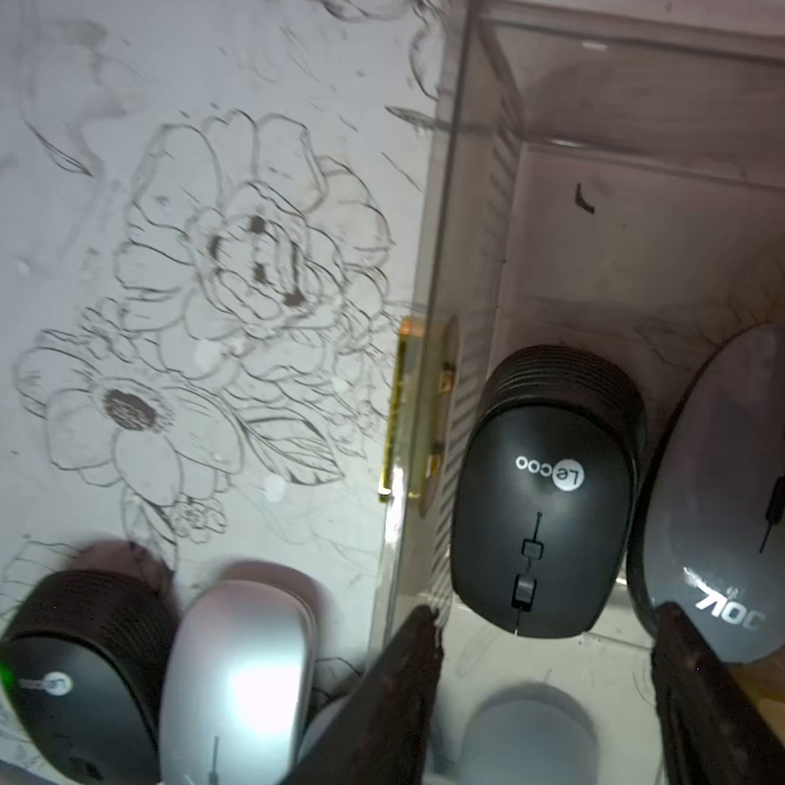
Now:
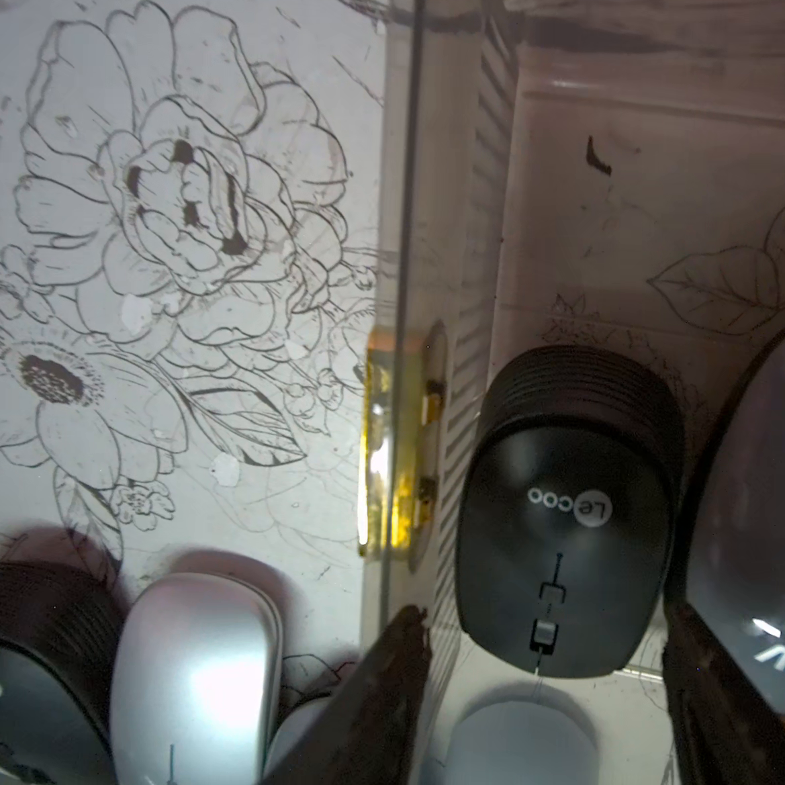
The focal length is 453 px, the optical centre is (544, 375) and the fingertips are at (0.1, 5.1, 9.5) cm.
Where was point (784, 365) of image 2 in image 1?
[723, 368]
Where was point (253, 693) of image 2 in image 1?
[290, 692]
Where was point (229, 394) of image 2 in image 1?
[281, 422]
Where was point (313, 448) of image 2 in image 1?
[350, 469]
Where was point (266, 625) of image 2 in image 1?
[304, 628]
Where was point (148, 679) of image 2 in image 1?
[197, 678]
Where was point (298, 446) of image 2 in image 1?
[338, 467]
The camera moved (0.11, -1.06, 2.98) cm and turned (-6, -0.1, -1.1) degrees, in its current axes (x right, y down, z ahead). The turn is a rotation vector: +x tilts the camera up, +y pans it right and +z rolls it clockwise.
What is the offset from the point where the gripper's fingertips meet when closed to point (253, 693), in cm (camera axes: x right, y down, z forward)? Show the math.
In image 1: (290, 692)
Lens distortion: small
With the camera's turn undone = (290, 692) rotated by (6, 0.1, 1.1) degrees = (302, 621)
Disparity in y = 621 − 693 = -72 px
Pixels from centre = 621 − 375 = 246 px
Depth = (focal length × move down − pixels from centre × move ahead) ÷ disparity = (453 × (-1.06) − 246 × 2.98) ÷ (-72) = (-480.18 − 733.08) ÷ (-72) = -1213.26 ÷ (-72) = 16.9 cm
Right of the camera ≈ -10.9 cm
Down from the camera ≈ 11.1 cm
Offset = (right, down, depth) − fingertips = (-10.9, 11.1, 16.9) − (0.1, 5.1, 9.5) = (-11.0, 6.0, 7.4) cm
Between the fingers? no
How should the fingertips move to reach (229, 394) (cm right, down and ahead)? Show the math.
In image 1: (281, 422)
Lens distortion: small
With the camera's turn undone = (281, 422) rotated by (6, 0.1, 1.1) degrees = (283, 369)
Disparity in x = 283 − 229 = 54 px
Pixels from centre = 283 − 544 = -261 px
Depth = (focal length × move right − pixels from centre × move ahead) ÷ disparity = (453 × 0.11 − (-261) × 2.98) ÷ 54 = (49.83 − (-777.78)) ÷ 54 = 827.61 ÷ 54 = 15.3 cm
Right of the camera = (x − centre x) × depth ÷ focal length = (229 − 544) × 15.3 ÷ 453 = -10.6 cm
Down from the camera = (y − centre y) × depth ÷ focal length = (394 − 375) × 15.3 ÷ 453 = 0.6 cm
Offset = (right, down, depth) − fingertips = (-10.6, 0.6, 15.3) − (0.1, 5.1, 9.5) = (-10.7, -4.5, 5.8) cm
Between the fingers? no
